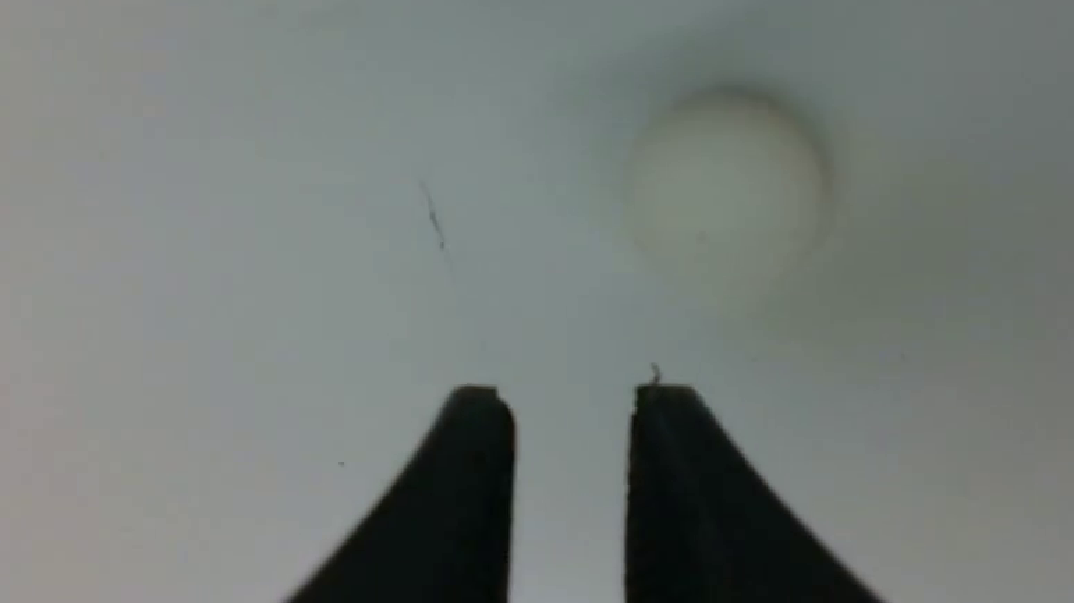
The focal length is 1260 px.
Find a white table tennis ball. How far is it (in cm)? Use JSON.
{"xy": [727, 183], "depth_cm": 27.6}
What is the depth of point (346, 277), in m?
0.28
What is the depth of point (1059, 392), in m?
0.26
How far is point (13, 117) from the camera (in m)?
0.29
